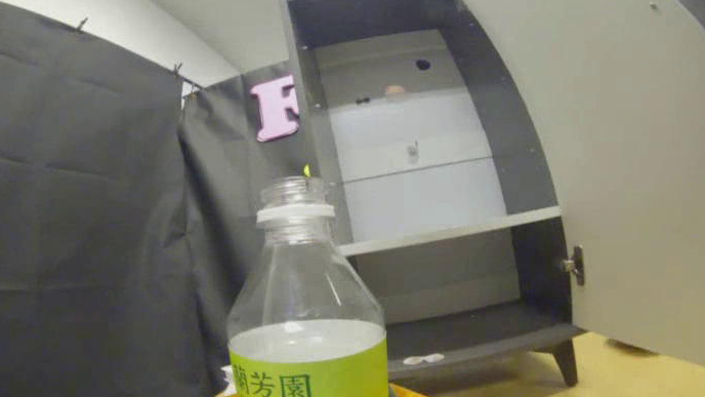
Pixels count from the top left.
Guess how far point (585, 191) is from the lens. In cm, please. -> 36.7 cm
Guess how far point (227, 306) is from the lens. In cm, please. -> 102.5 cm
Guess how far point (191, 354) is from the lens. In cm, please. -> 89.7 cm
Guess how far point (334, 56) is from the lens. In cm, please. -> 86.3 cm
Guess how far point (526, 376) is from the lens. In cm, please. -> 51.2 cm
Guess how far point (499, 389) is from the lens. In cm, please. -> 49.6 cm
